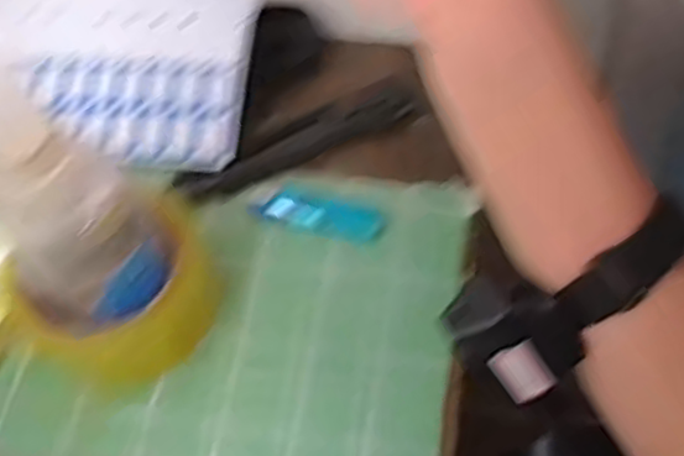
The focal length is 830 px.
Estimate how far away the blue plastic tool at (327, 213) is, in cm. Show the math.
Edge pixels: (255, 196), (385, 229)
Real size across the line of sight ≈ 7.9 cm
Size in pixels = √((385 − 255)² + (229 − 196)²) = 134 px
Distance = focal length × real size / size in pixels = 830 × 7.9 / 134 = 48.9 cm
